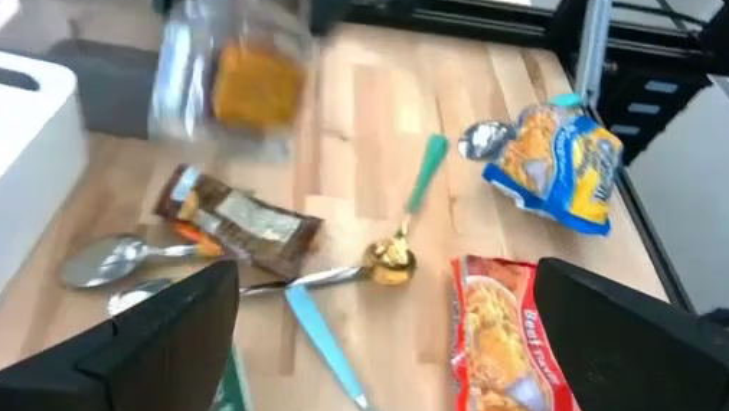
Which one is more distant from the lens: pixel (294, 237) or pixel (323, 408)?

pixel (294, 237)

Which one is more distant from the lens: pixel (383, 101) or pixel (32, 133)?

pixel (383, 101)

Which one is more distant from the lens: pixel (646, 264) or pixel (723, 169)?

pixel (723, 169)

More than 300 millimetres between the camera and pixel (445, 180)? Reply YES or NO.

YES

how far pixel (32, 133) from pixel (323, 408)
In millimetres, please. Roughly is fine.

They're about 264 millimetres apart.

